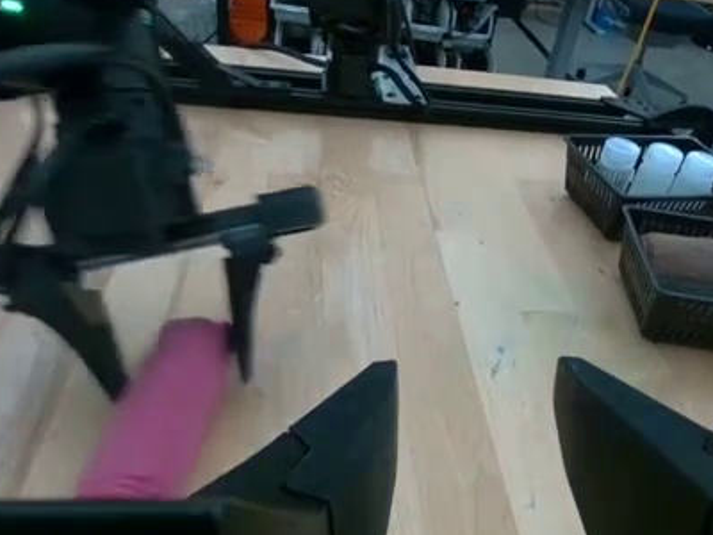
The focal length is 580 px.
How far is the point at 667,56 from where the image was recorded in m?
3.655

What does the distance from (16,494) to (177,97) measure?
17.26 inches

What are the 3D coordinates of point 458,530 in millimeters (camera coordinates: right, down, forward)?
(51, 130, 277)

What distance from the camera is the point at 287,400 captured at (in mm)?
332

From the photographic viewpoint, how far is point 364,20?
57.6 cm

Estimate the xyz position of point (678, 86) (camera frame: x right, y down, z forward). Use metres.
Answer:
(1.889, -1.064, 3.220)

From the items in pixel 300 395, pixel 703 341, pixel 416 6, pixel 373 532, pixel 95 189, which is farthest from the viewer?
pixel 416 6

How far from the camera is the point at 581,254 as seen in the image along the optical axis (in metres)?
0.471

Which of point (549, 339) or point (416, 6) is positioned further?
point (416, 6)

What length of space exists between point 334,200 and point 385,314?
14.6 centimetres

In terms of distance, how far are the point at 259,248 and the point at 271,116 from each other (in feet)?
1.164

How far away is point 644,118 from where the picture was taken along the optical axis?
664 millimetres

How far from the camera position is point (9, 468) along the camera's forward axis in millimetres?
290

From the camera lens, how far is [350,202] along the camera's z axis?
503mm

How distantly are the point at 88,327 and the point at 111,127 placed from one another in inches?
3.87

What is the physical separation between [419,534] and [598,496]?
8.49 inches

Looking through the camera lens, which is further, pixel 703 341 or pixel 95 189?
pixel 703 341

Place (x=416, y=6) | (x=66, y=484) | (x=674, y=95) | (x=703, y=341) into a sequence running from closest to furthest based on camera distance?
(x=66, y=484) < (x=703, y=341) < (x=416, y=6) < (x=674, y=95)

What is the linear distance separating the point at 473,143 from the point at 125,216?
1.439 ft

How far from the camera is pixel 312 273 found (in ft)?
1.392

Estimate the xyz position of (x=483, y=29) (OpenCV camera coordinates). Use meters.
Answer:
(0.482, -0.890, 2.145)

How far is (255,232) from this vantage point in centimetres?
29.8

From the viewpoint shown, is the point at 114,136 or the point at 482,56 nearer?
the point at 114,136
